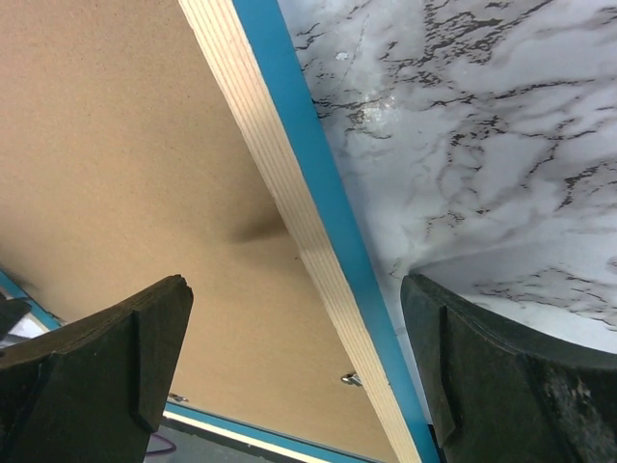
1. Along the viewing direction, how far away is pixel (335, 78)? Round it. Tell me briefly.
Pixel (335, 78) appears at a camera distance of 4 in.
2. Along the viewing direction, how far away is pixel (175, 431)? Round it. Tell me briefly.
Pixel (175, 431) appears at a camera distance of 18 in.
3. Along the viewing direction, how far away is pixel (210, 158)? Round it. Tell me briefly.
Pixel (210, 158) appears at a camera distance of 6 in.
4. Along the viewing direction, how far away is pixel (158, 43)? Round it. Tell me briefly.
Pixel (158, 43) appears at a camera distance of 5 in.
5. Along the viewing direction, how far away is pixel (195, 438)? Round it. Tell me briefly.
Pixel (195, 438) appears at a camera distance of 18 in.
